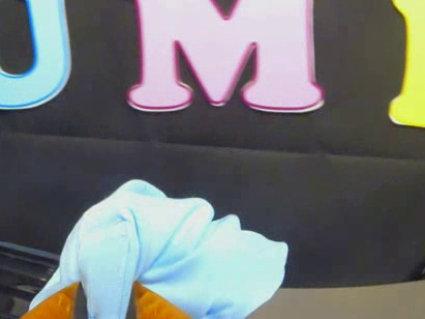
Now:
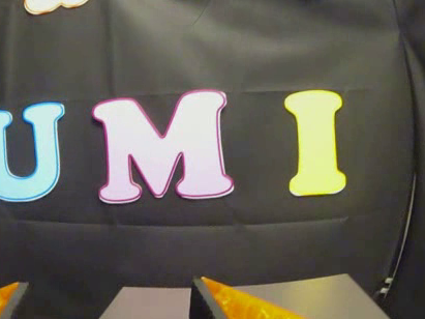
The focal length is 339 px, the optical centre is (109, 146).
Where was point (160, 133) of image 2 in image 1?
[223, 12]
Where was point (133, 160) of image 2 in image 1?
[182, 49]
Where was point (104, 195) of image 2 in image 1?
[137, 99]
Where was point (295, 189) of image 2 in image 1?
[395, 114]
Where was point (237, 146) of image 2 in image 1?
[329, 46]
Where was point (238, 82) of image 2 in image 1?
out of view
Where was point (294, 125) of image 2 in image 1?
[402, 30]
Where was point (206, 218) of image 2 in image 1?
[281, 140]
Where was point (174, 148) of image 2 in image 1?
[243, 36]
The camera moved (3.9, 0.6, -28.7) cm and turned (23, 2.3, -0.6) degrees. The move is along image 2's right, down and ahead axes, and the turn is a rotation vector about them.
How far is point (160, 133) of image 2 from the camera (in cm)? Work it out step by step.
Match in image 1: (223, 12)
Lens distortion: too large to triangulate
Depth by eye ~ 86.4 cm
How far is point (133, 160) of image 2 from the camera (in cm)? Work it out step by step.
Match in image 1: (182, 49)
Lens distortion: too large to triangulate
Depth by eye ~ 88.1 cm
